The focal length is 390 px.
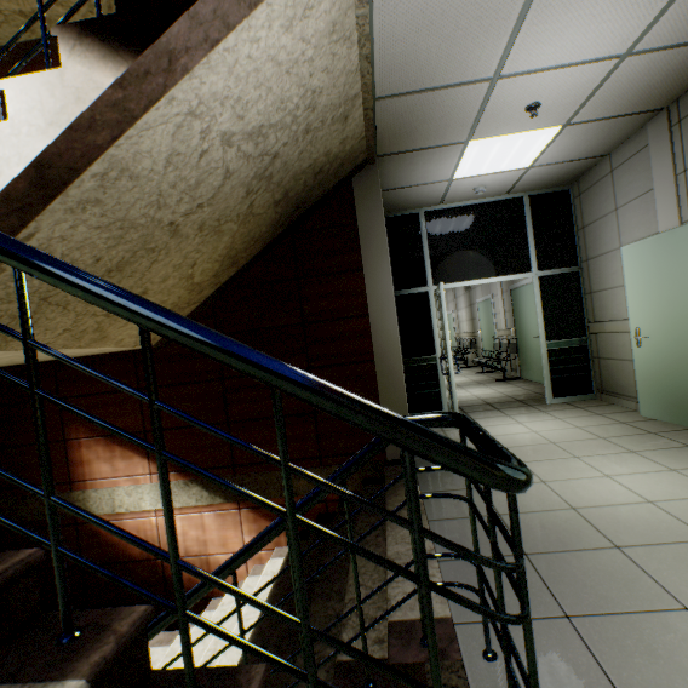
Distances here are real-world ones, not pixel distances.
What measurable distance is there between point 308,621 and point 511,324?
940 centimetres

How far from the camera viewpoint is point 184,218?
2767mm

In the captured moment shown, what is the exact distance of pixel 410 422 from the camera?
84cm

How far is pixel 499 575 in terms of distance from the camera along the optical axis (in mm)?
1220

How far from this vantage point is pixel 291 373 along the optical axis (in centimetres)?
85

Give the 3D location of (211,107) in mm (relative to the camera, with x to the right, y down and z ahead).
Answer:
(-710, -1270, 2111)

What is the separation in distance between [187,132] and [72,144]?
23.1 inches

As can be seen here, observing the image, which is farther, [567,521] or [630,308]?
[630,308]

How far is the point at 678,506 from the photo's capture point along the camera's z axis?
8.10 feet

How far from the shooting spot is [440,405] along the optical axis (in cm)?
614

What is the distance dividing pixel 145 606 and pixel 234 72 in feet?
7.61

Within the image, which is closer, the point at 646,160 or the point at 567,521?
the point at 567,521

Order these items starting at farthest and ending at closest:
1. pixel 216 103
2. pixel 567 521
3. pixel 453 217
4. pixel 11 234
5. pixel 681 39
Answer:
pixel 453 217, pixel 681 39, pixel 567 521, pixel 216 103, pixel 11 234

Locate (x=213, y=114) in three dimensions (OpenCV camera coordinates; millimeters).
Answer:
(-715, -1263, 2164)

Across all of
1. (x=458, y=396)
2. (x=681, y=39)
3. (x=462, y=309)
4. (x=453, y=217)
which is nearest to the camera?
(x=681, y=39)

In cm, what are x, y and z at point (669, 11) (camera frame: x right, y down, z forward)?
(222, -226, 263)

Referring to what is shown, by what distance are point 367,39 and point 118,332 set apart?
2993 millimetres

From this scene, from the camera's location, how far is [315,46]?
2.26 metres

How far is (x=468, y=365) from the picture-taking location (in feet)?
45.8

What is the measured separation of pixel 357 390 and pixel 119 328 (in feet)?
7.79

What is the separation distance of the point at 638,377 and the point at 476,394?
131 inches

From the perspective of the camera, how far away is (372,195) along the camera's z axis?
13.8ft

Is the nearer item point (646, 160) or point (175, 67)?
point (175, 67)
